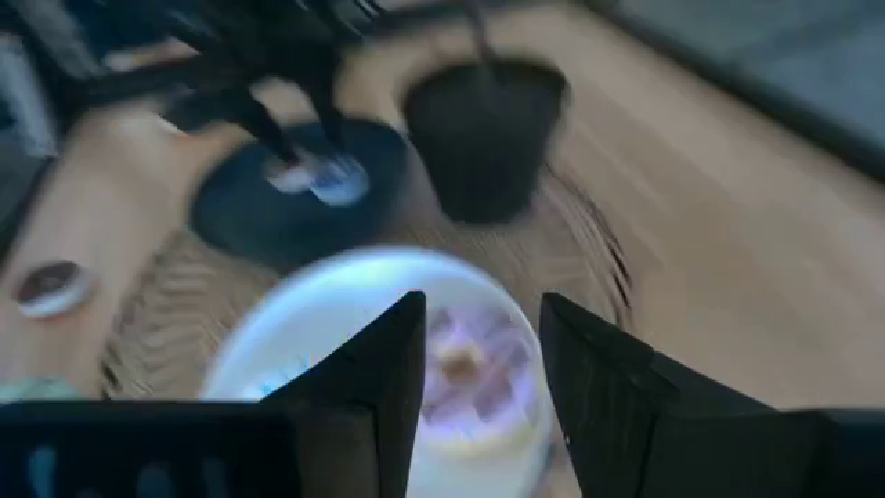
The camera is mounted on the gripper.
Does the black pot seen at (480,118) span less than 1 inch in width?
No
which direction does the white plate seen at (336,295) need to be dragged to reach the black pot seen at (480,118), right or left?
Right
Relative to the photo, should the black pot seen at (480,118) be pushed down or up so it arrives at the white plate seen at (336,295)?
Down
